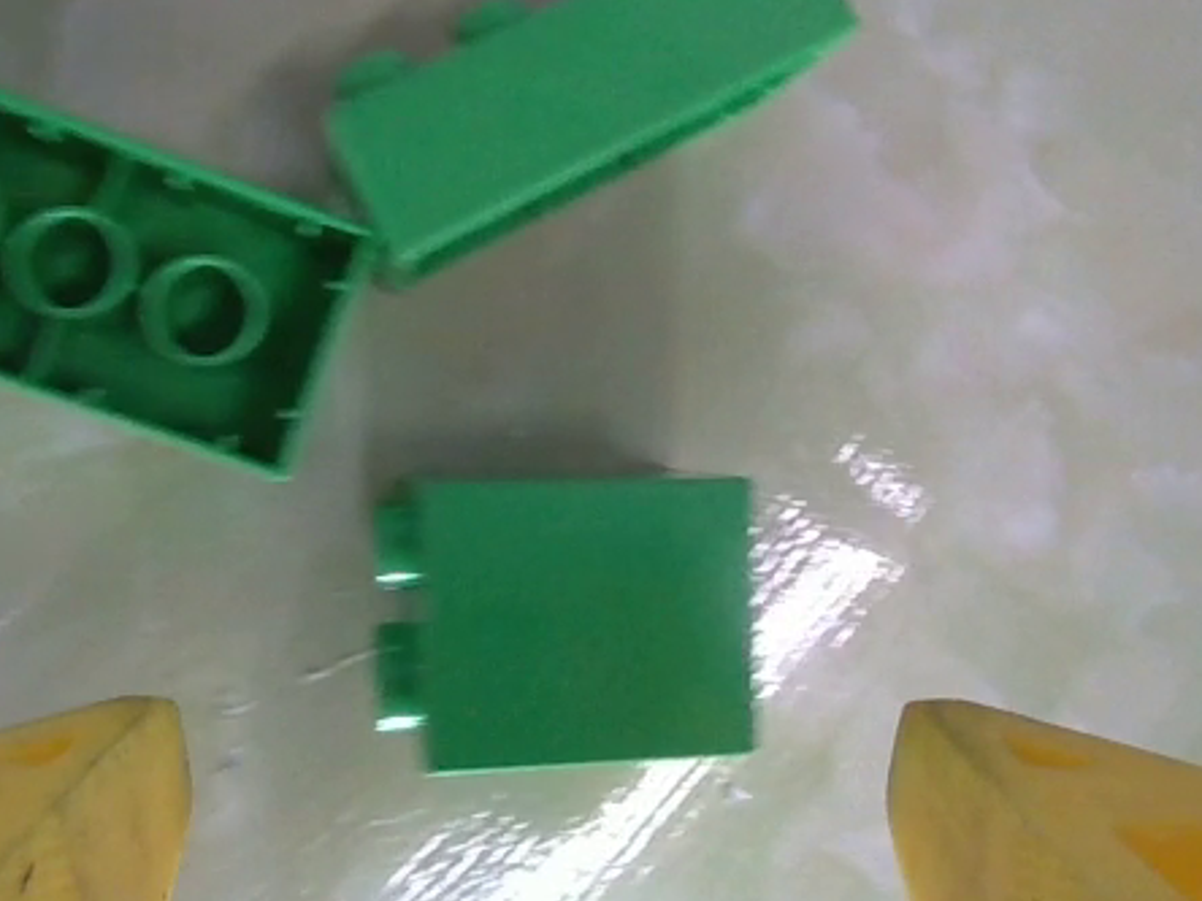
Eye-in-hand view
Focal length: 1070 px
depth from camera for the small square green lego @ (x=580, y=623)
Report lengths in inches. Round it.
Roughly 5in.
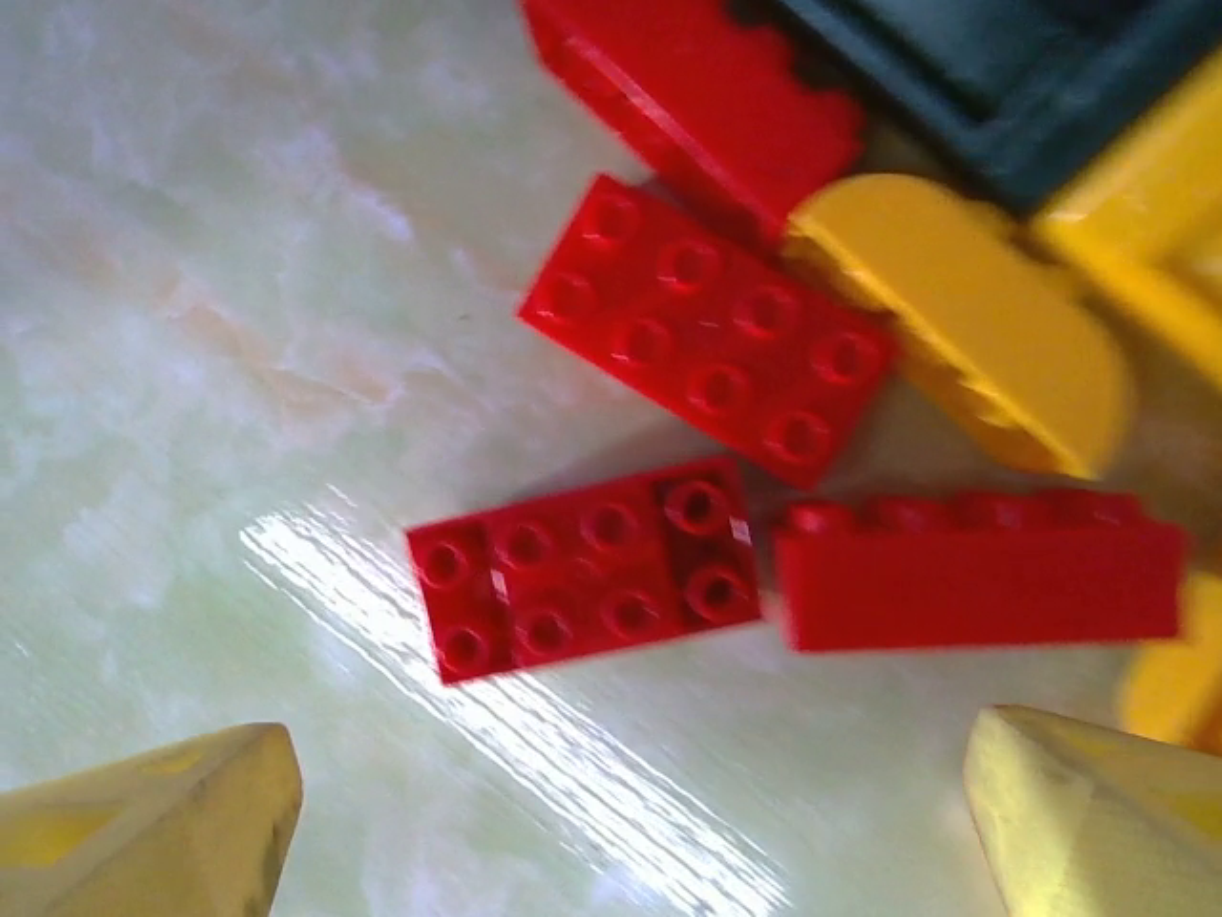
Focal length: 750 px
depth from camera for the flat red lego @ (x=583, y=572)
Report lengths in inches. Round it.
Roughly 5in.
